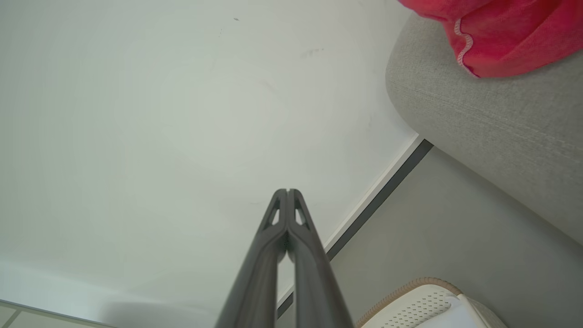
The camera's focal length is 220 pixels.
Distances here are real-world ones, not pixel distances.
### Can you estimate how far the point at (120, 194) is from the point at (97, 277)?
Taking depth into account, the point at (97, 277) and the point at (120, 194) are 42.5cm apart.

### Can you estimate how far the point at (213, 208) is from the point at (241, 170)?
Taking depth into account, the point at (241, 170) and the point at (213, 208) are 16.0cm apart.

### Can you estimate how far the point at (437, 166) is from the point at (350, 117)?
Taking depth into account, the point at (350, 117) and the point at (437, 166) are 27.3cm apart.

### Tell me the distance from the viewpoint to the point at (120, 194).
Seen from the camera, the point at (120, 194) lies at a depth of 62.1cm.

